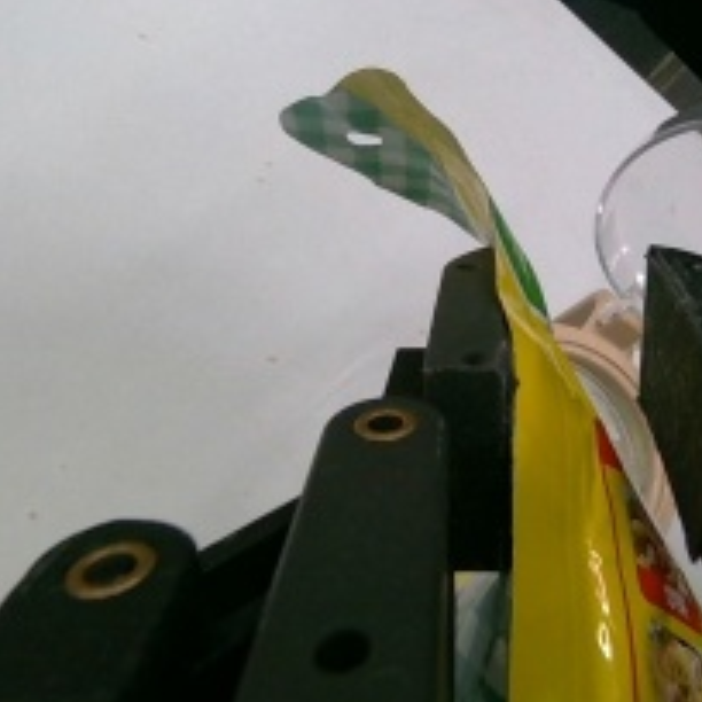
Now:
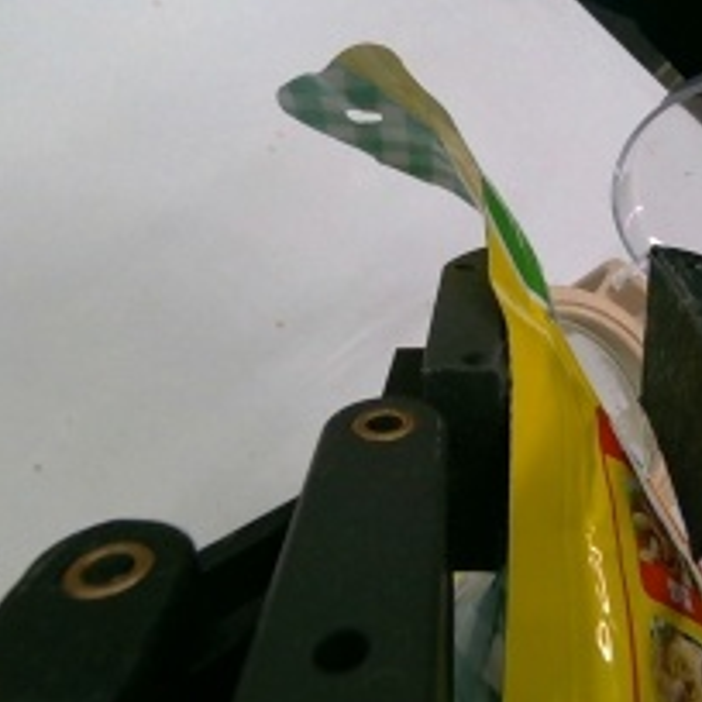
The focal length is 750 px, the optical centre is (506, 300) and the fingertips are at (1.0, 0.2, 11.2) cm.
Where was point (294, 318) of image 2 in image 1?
[287, 352]
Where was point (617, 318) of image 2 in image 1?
[604, 353]
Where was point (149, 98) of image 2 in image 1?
[144, 122]
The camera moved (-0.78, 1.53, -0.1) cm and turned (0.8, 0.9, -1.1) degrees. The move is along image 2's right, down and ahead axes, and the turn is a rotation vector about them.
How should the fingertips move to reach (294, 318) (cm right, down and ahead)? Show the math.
In image 1: (287, 352)
Lens distortion: small
Without the rotation = (287, 352) rotated by (-0.8, -0.9, 1.1) degrees = (273, 358)
Parallax in y = 358 - 318 = 40 px
Pixels from centre = 358 - 300 = 58 px
Depth = (focal length * move down - pixels from centre * move ahead) / parallax = (750 * 1.53 - 58 * (-0.1)) / 40 = (1147.5 - (-5.8)) / 40 = 1153.3 / 40 = 28.8 cm
Right of the camera = (x - centre x) * depth / focal length = (294 - 506) * 28.8 / 750 = -8.1 cm
Down from the camera = (y - centre y) * depth / focal length = (318 - 300) * 28.8 / 750 = 0.7 cm
Offset = (right, down, depth) - fingertips = (-8.1, 0.7, 28.8) - (1.0, 0.2, 11.2) = (-9.1, 0.5, 17.6) cm
Between the fingers? no
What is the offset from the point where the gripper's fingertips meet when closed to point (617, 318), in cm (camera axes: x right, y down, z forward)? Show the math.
In image 1: (604, 353)
Lens distortion: small
Without the rotation = (604, 353) rotated by (-0.8, -0.9, 1.1) degrees = (591, 365)
Parallax in y = 365 - 318 = 47 px
Pixels from centre = 365 - 300 = 65 px
Depth = (focal length * move down - pixels from centre * move ahead) / parallax = (750 * 1.53 - 65 * (-0.1)) / 47 = (1147.5 - (-6.5)) / 47 = 1154 / 47 = 24.6 cm
Right of the camera = (x - centre x) * depth / focal length = (617 - 506) * 24.6 / 750 = 3.6 cm
Down from the camera = (y - centre y) * depth / focal length = (318 - 300) * 24.6 / 750 = 0.6 cm
Offset = (right, down, depth) - fingertips = (3.6, 0.6, 24.6) - (1.0, 0.2, 11.2) = (2.6, 0.4, 13.4) cm
Between the fingers? no
